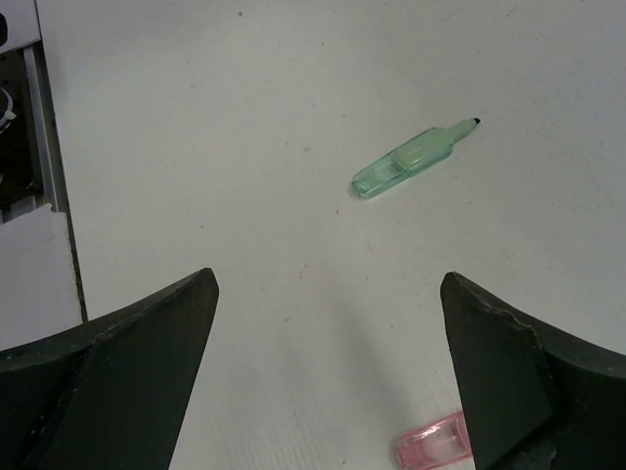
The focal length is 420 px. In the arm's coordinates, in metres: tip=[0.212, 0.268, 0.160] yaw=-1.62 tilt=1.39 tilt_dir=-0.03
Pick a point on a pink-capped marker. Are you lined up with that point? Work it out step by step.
Pink-capped marker: pixel (439, 444)
Where the gripper would land if it went straight down: (357, 367)
Error right in the image ≈ 0.047 m
Error up in the image ≈ -0.046 m
Image right, in the arm's axes = (cos(yaw), sin(yaw)) = (cos(-1.62), sin(-1.62)) = (-0.049, -0.999)
Image up, in the arm's axes = (-sin(yaw), cos(yaw)) = (0.999, -0.049)
Move = error right × image right + error up × image up = 0.047 × (-0.049, -0.999) + (-0.046) × (0.999, -0.049) = (-0.048, -0.045) m
New position = tip + move = (0.212, 0.268) + (-0.048, -0.045) = (0.164, 0.223) m
Distance to move = √((-0.048)² + (-0.045)²) = 0.066 m
Lined up (within 0.02 m)? 0.066 ≥ 0.02, so no
